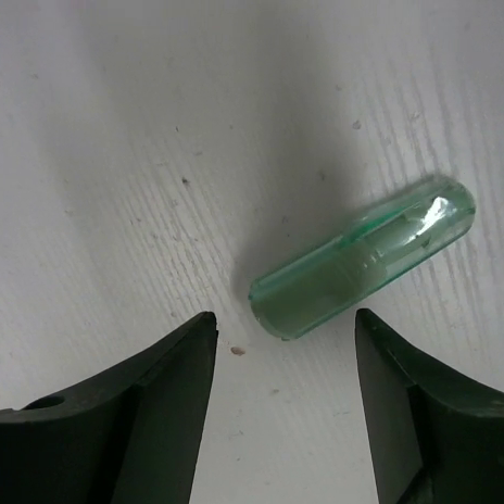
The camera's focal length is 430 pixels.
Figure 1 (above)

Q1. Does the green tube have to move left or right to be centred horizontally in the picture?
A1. left

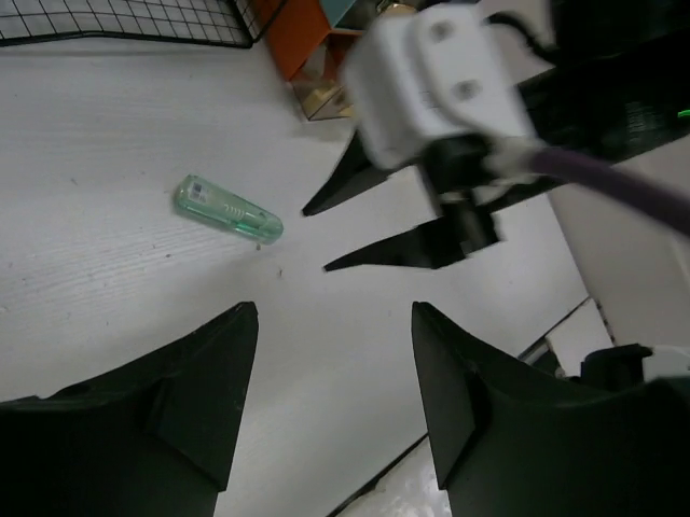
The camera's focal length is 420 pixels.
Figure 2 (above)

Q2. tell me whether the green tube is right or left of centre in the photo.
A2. left

